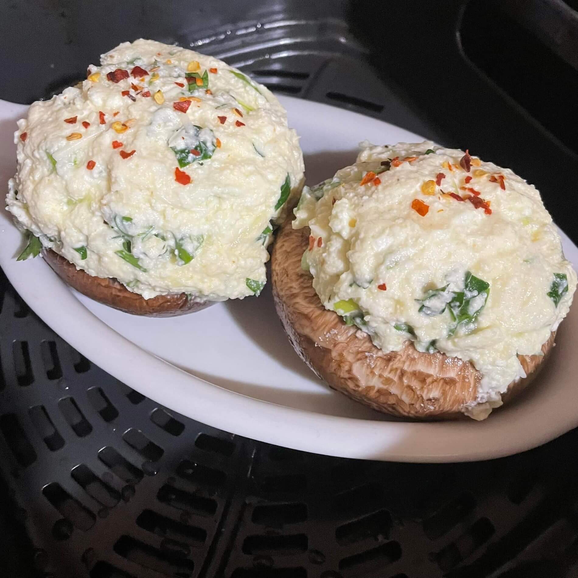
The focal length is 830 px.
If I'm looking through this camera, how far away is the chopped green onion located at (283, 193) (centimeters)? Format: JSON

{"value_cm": 23.6}

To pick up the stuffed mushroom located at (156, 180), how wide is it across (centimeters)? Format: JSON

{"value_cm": 8.0}

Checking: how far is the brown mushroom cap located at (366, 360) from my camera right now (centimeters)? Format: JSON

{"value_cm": 22.1}

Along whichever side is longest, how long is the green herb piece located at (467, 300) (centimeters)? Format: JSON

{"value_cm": 1.6}

